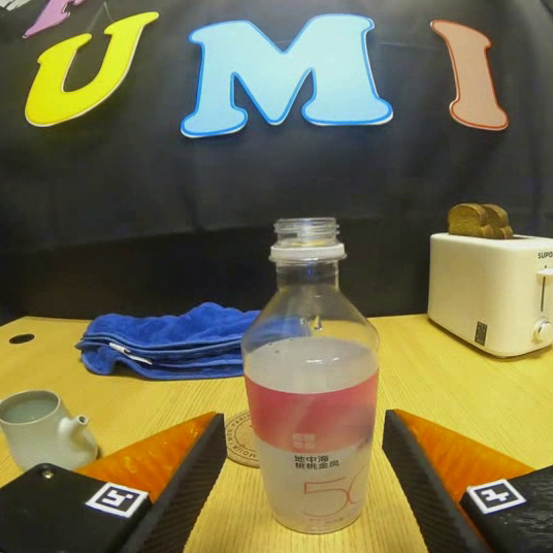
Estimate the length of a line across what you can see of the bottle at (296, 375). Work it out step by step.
True size ≈ 5.2 cm
Edge pixels: (245, 375), (377, 375)
Size in the image = 377 − 245 = 132 px
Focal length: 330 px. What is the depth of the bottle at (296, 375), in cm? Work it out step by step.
Distance from the camera = focal length × true size ÷ size in the image = 330 × 5.2 ÷ 132 = 13.0 cm
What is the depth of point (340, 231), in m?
0.538
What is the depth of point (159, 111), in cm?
49.9
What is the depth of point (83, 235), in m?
0.543
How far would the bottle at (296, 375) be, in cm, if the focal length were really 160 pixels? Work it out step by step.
Distance from the camera = focal length × true size ÷ size in the image = 160 × 5.2 ÷ 132 = 6.3 cm
